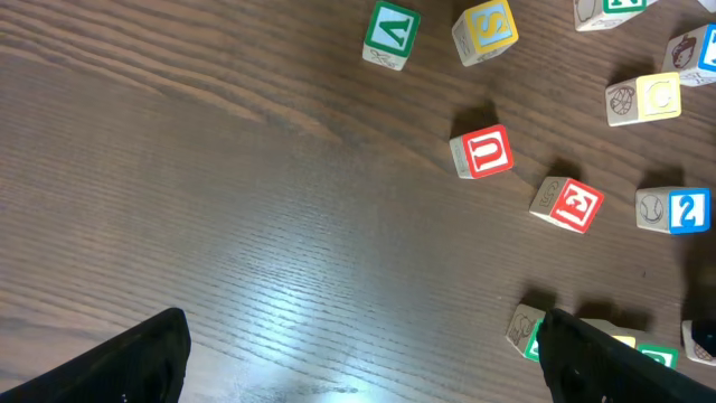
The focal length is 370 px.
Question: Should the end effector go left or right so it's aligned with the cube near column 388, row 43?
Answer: I'm going with right.

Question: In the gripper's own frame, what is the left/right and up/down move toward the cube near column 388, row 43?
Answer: Move 1.8 cm right and 6.1 cm up.

